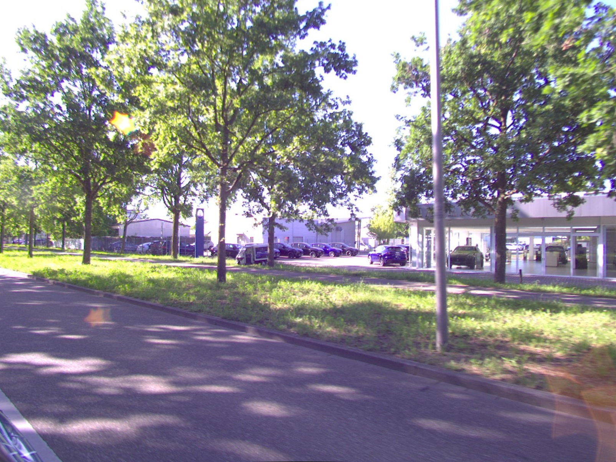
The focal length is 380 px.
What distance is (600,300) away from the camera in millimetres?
9231

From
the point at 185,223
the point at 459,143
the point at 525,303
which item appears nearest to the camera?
the point at 525,303

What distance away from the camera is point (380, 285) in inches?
482

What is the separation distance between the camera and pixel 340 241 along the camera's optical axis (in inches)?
2405

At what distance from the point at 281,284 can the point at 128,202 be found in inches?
698

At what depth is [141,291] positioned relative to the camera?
33.9 ft

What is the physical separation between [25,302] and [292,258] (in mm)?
32152

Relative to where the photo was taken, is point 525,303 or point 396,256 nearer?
point 525,303

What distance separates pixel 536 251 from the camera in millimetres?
23694

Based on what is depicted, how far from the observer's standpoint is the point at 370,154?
12.3 metres

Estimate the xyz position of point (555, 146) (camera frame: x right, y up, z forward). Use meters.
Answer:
(7.71, 2.55, 12.09)

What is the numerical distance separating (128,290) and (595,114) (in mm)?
10968

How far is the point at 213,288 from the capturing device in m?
11.2

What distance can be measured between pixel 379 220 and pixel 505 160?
5112 centimetres

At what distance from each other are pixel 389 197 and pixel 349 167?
2190 inches

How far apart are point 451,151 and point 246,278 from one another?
9091 millimetres

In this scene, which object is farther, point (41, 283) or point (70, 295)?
point (41, 283)

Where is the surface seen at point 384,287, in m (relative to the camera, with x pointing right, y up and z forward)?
(2.19, -1.58, 11.07)

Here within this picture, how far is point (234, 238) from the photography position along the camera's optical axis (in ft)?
180

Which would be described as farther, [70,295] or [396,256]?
[396,256]

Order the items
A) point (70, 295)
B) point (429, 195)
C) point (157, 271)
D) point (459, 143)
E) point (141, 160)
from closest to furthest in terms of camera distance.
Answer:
point (70, 295)
point (429, 195)
point (459, 143)
point (157, 271)
point (141, 160)

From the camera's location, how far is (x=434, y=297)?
30.4 feet

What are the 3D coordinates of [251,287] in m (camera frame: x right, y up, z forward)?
(-1.54, -1.49, 10.46)
